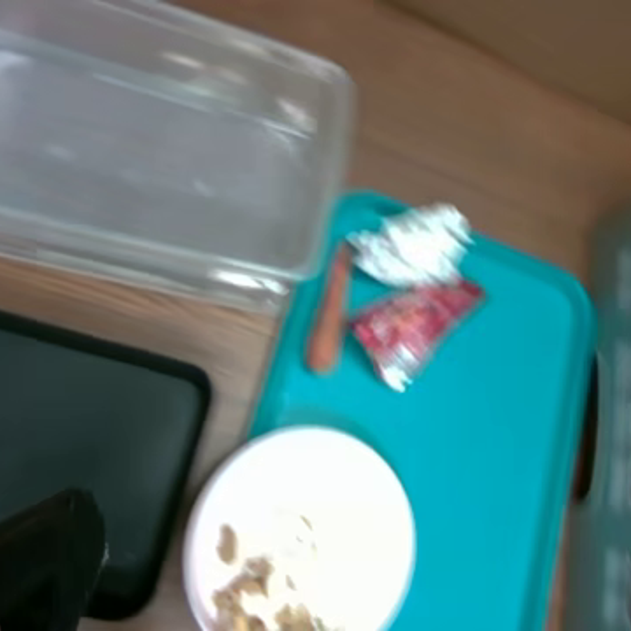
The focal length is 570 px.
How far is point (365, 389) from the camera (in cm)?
51.7
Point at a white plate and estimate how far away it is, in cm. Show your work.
Location: (309, 474)
Edge pixels: (188, 527), (414, 530)
Apparent size = √((414 - 188)² + (530 - 527)²) = 226 px
Actual size ≈ 18.5 cm
Distance = focal length · actual size / apparent size = 570 · 18.5 / 226 = 46.7 cm
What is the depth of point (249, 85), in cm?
47.7
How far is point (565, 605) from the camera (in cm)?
53.6
